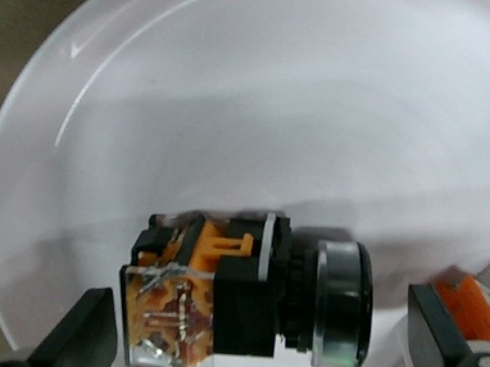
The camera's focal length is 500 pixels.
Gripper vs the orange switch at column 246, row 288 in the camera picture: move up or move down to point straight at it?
up
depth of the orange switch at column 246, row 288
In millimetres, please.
128 mm
